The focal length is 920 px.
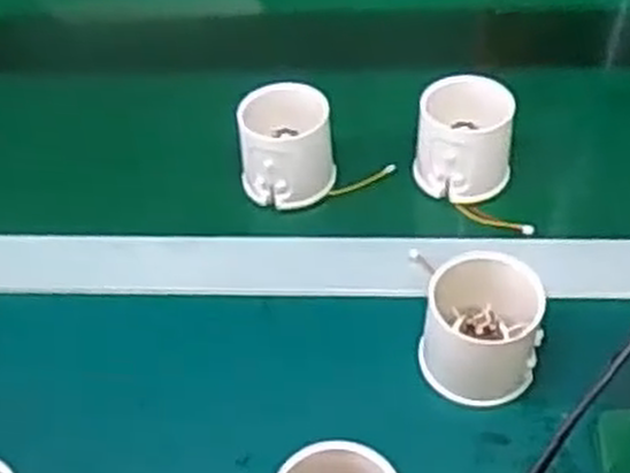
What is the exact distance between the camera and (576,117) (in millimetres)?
947

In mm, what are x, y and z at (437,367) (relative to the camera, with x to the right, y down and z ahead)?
(59, 63, 445)

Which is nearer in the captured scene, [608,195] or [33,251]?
[33,251]

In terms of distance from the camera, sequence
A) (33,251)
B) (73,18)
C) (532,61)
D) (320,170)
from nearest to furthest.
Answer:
(320,170), (33,251), (73,18), (532,61)

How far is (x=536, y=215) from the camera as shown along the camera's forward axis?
0.971 m

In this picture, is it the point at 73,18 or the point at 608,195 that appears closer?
the point at 73,18

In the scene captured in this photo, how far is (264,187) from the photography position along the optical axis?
522mm

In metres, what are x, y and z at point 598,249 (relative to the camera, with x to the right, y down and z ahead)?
(0.145, 0.006, 0.477)

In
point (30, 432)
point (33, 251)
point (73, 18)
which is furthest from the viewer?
point (73, 18)

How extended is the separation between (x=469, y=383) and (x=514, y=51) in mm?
576

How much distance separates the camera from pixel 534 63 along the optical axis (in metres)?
0.934

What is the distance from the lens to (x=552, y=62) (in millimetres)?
933

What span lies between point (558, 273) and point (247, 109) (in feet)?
0.609

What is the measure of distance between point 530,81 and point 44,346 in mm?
640

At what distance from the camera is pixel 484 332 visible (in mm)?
427

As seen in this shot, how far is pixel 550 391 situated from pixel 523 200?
55.2 centimetres

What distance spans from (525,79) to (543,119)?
0.147 feet

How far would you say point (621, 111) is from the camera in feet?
3.064

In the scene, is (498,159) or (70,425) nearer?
(70,425)

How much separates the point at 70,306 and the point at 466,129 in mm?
241

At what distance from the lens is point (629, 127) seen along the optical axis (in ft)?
3.067

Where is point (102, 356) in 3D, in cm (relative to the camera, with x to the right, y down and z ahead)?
(-10.6, 6.0, 45.9)

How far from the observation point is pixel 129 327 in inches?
18.39
